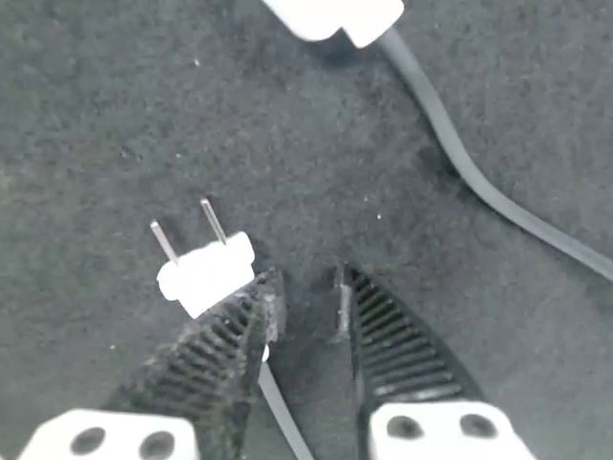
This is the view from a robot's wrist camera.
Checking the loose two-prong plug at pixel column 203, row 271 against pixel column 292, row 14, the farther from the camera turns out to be the loose two-prong plug at pixel column 203, row 271.
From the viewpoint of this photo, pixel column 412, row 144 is 0.113 metres away.
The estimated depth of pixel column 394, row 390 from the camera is 0.084 metres.
